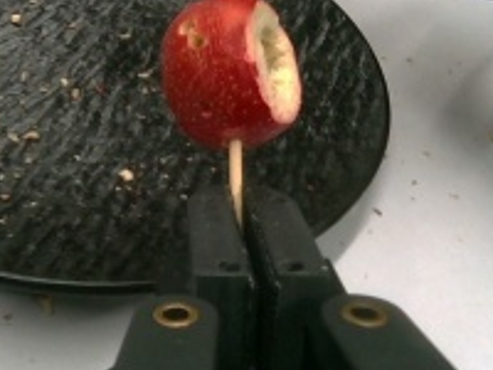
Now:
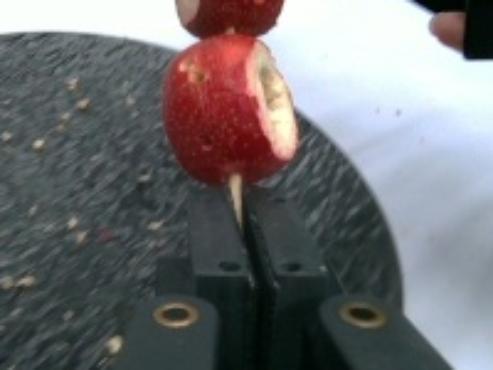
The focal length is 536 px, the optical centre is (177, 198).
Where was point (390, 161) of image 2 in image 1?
[369, 2]
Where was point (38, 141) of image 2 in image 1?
[14, 16]
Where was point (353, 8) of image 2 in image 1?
out of view
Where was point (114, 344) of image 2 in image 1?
[126, 175]
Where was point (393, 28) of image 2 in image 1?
out of view
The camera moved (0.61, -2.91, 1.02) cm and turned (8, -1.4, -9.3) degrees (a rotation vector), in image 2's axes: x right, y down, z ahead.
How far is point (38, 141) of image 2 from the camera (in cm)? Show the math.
Same point in image 1: (14, 16)
Lens distortion: small
Without the rotation = (14, 16) rotated by (-8, 1.4, 9.3) degrees = (58, 75)
Disparity in y = 75 - 141 = -66 px
Pixels from centre = 75 - 198 = -123 px
Depth = (focal length * move down - pixels from centre * move ahead) / disparity = (536 * (-2.91) - (-123) * 1.02) / (-66) = (-1559.76 - (-125.46)) / (-66) = -1434.3 / (-66) = 21.7 cm
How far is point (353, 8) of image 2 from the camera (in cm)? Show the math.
Same point in image 1: out of view, so can't triangulate
Depth ~ 44.0 cm
